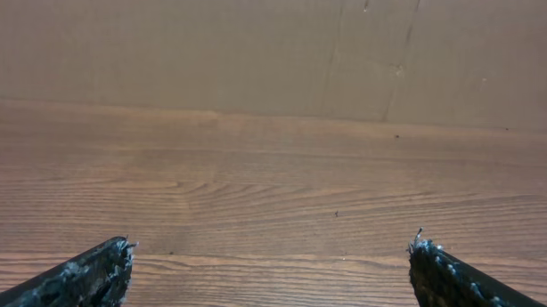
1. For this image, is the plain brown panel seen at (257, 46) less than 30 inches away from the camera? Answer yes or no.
Yes.
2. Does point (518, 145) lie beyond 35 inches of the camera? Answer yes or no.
No.
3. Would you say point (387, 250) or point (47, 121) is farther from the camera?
Point (47, 121), by depth.
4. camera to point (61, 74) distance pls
Its depth is about 22.0 inches.
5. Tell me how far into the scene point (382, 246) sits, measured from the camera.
Roughly 12.9 inches.
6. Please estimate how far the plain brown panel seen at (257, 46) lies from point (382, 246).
Best guess: 16.5 inches.
